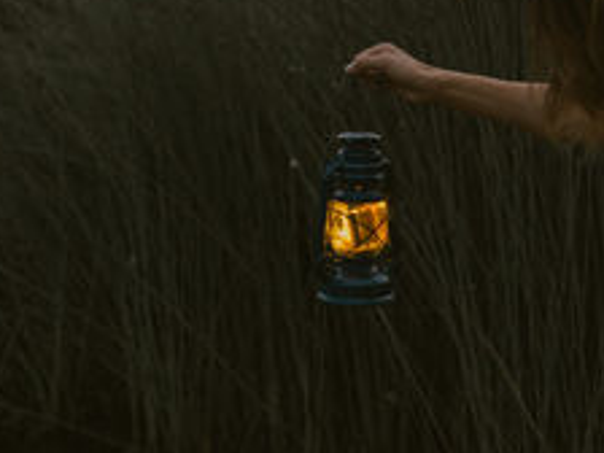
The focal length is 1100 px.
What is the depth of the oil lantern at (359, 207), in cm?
199.5
